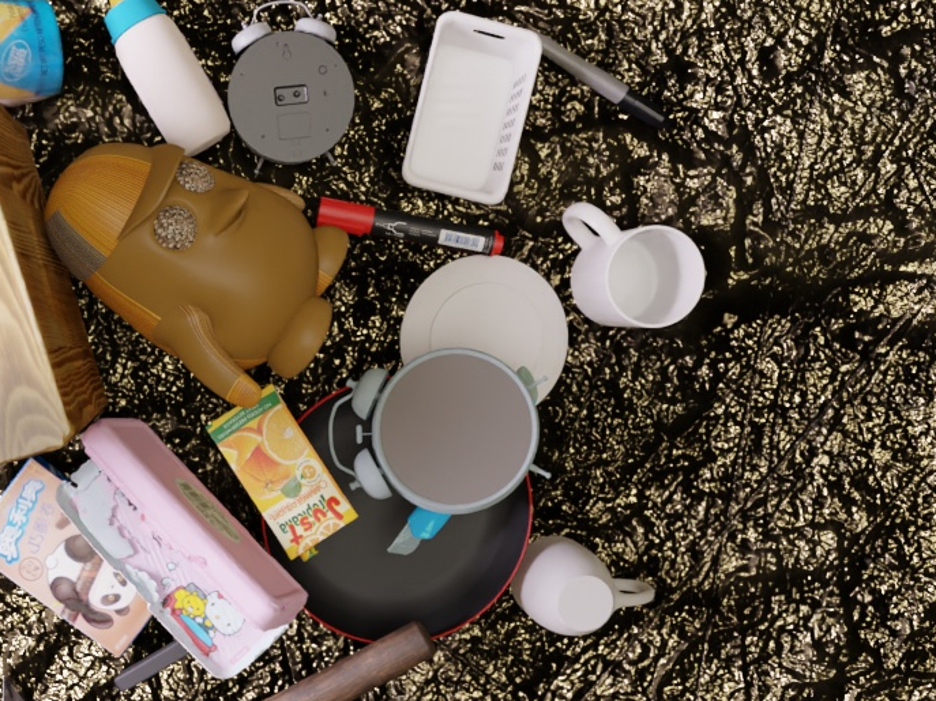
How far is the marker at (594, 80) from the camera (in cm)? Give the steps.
Opposite edges: (538, 37), (665, 126)
True size parallel to the image plane ≈ 11.9 cm
Size in the image = √((665 − 538)² + (126 − 37)²) = 155 px
Focal length ≈ 1250 px
Distance from the camera = focal length × true size / size in the image = 1250 × 11.9 / 155 = 96.0 cm
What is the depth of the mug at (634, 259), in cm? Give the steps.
Opposite edges: (571, 271), (706, 270)
True size parallel to the image plane ≈ 10.2 cm
Size in the image = √((706 − 571)² + (271 − 270)²) = 135 px
Distance from the camera = focal length × true size / size in the image = 1250 × 10.2 / 135 = 94.4 cm
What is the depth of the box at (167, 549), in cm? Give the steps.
Opposite edges: (82, 434), (276, 639)
True size parallel to the image plane ≈ 20.8 cm
Size in the image = √((276 − 82)² + (639 − 434)²) = 282 px
Distance from the camera = focal length × true size / size in the image = 1250 × 20.8 / 282 = 92.2 cm
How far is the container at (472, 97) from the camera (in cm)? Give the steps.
Opposite edges: (494, 20), (450, 195)
True size parallel to the image plane ≈ 13.7 cm
Size in the image = √((494 − 450)² + (195 − 20)²) = 180 px
Distance from the camera = focal length × true size / size in the image = 1250 × 13.7 / 180 = 95.1 cm
